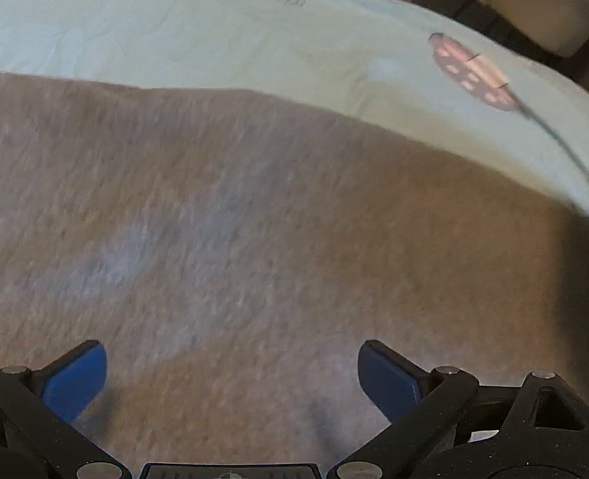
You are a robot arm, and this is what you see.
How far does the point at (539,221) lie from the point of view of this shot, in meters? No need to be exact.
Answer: I'd estimate 0.30m.
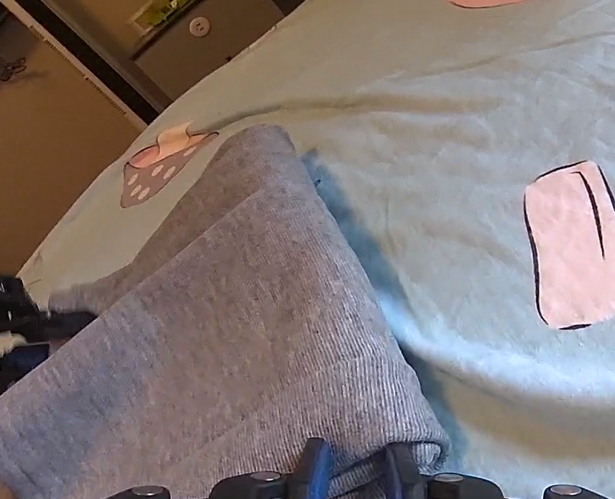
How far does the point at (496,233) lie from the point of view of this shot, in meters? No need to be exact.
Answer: I'd estimate 0.21m.
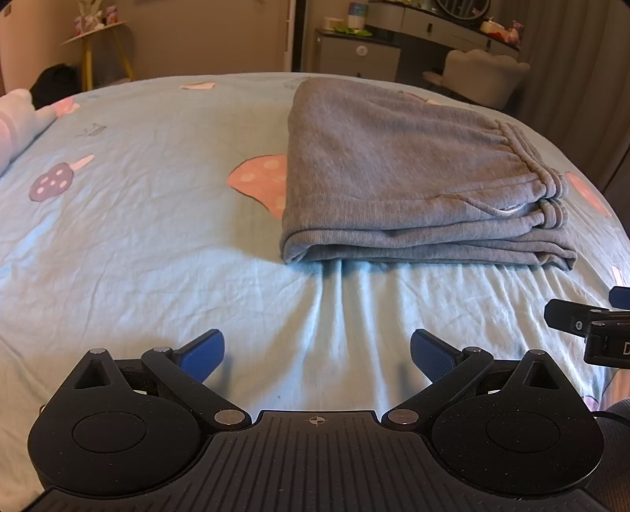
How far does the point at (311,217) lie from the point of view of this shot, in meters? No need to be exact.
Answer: I'd estimate 0.21m.
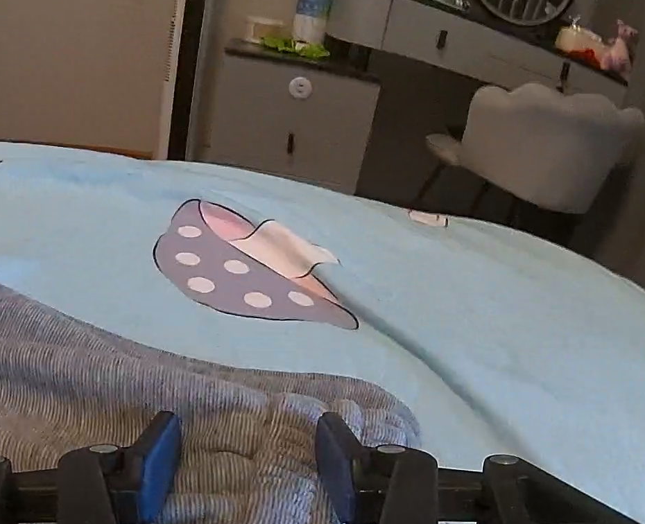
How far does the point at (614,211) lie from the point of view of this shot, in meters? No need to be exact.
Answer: I'd estimate 1.39m.
